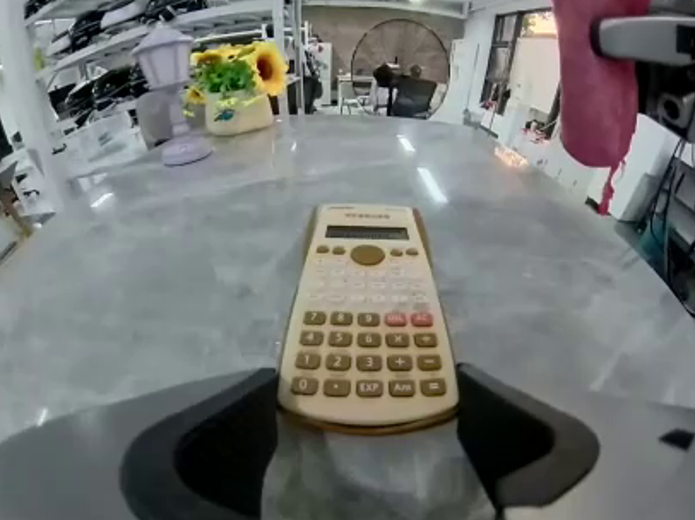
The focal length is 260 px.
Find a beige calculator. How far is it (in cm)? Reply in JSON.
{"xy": [367, 356], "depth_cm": 10.5}
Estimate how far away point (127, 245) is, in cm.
17.9
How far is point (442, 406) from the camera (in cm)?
9.0
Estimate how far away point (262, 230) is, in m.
0.20
